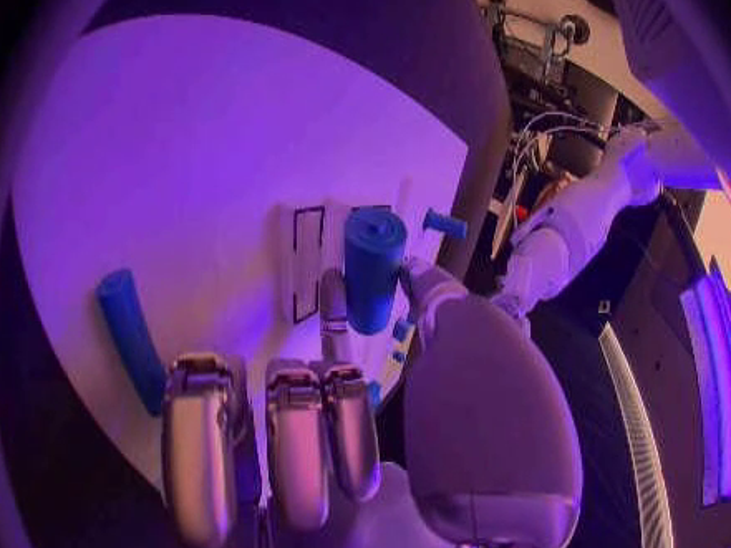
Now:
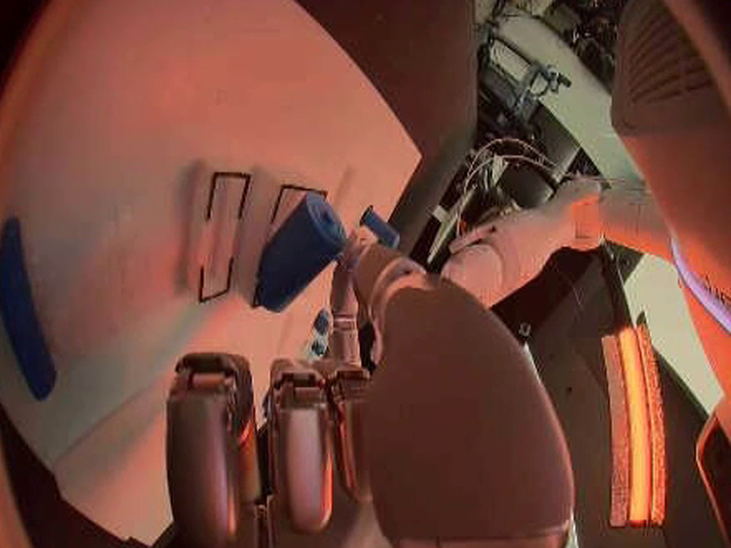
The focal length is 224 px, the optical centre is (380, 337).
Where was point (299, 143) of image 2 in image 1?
[360, 170]
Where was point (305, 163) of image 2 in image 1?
[368, 186]
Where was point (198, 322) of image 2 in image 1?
[295, 340]
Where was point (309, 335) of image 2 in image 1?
[388, 344]
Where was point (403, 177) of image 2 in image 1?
[456, 176]
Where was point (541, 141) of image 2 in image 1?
[578, 102]
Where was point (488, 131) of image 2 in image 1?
[524, 111]
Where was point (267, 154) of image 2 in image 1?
[336, 186]
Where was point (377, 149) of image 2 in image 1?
[427, 157]
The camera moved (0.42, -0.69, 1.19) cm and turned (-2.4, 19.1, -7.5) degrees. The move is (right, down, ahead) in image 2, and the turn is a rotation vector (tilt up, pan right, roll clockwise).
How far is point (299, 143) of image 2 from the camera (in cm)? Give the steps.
Match in image 1: (360, 170)
Lens distortion: too large to triangulate
Depth by eye ≈ 10.5 cm
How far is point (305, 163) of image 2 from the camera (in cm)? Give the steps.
Match in image 1: (368, 186)
Lens distortion: too large to triangulate
Depth by eye ≈ 11.9 cm
